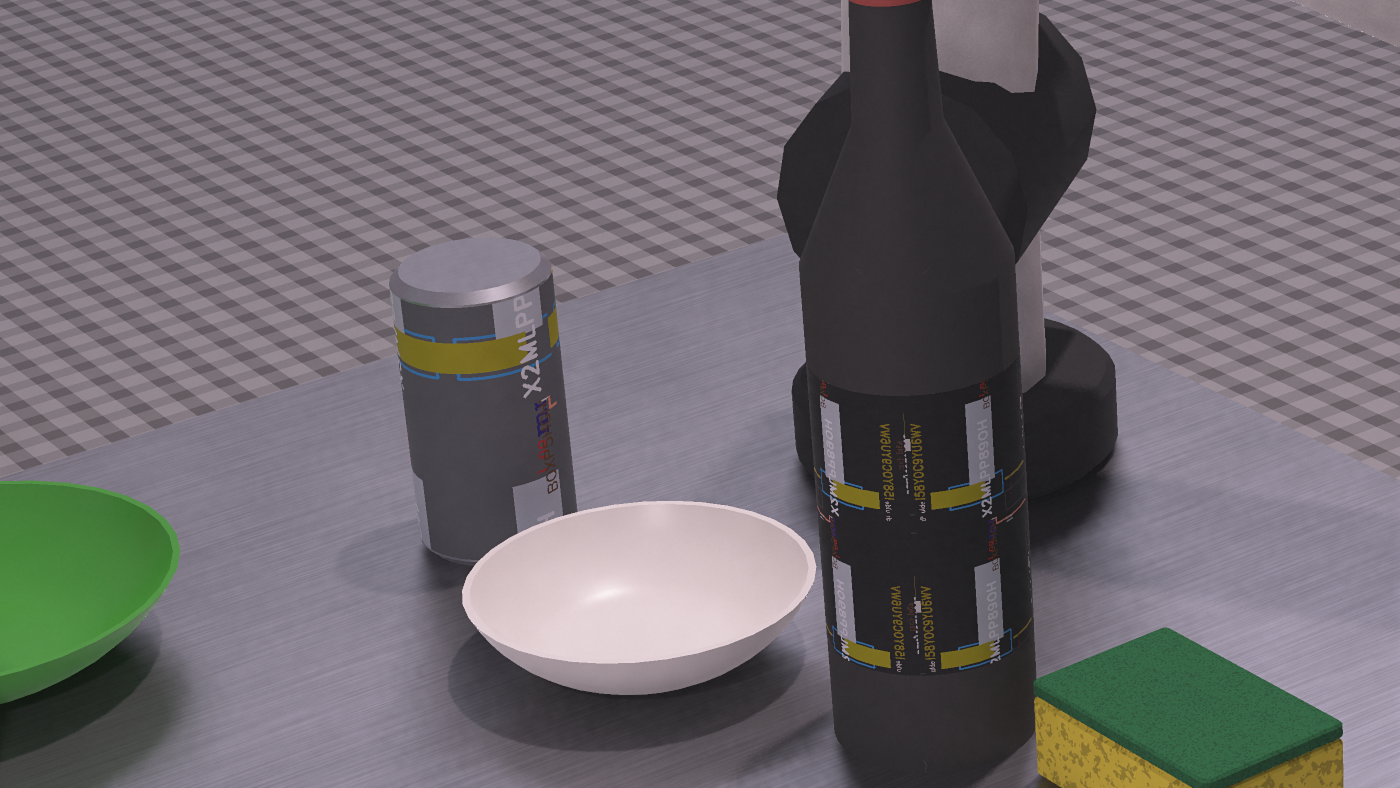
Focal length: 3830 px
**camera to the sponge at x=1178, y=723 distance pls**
About 1.33 m.

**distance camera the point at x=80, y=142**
About 3.98 m.

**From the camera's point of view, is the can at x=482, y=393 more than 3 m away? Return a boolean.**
False

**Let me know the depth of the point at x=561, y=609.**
About 1.51 m.

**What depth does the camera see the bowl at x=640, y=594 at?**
About 1.52 m.

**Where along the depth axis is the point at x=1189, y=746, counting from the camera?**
About 1.31 m.

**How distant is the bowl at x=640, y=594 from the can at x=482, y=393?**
About 0.10 m.

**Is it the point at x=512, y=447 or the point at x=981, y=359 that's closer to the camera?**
The point at x=981, y=359.

